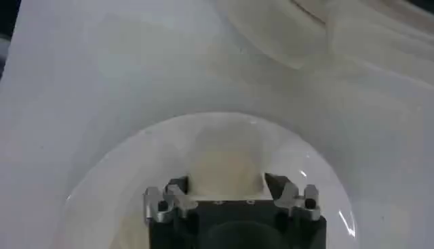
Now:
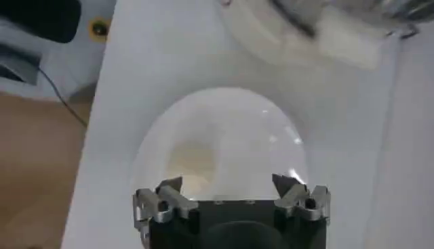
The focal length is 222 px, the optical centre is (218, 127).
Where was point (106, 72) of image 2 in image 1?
[17, 80]
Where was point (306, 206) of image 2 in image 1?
on the gripper
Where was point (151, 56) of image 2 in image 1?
[98, 51]
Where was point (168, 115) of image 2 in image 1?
[123, 155]
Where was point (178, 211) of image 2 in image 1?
on the gripper
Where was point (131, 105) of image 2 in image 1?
[62, 138]
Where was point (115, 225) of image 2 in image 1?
out of view
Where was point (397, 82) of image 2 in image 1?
out of view
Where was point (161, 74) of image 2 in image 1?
[115, 83]
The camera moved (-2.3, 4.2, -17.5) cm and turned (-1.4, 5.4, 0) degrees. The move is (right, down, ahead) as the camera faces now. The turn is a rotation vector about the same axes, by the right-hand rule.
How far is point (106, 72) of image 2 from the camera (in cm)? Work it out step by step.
In image 1: (17, 80)
Lens distortion: small
Corrected for the turn = (17, 80) rotated by (1.4, -5.4, 0) degrees = (-26, 69)
Disparity in x = -26 − 106 = -132 px
Pixels from centre = -26 − 218 = -244 px
Depth = (focal length × move right − pixels from centre × move ahead) / disparity = (222 × (-2.3) − (-244) × (-17.5)) / (-132) = (-510.6 − 4270) / (-132) = -4780.6 / (-132) = 36.2 cm
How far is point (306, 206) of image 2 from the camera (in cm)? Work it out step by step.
In image 1: it moves with the camera, so can't triangulate
Depth ≈ 13.2 cm
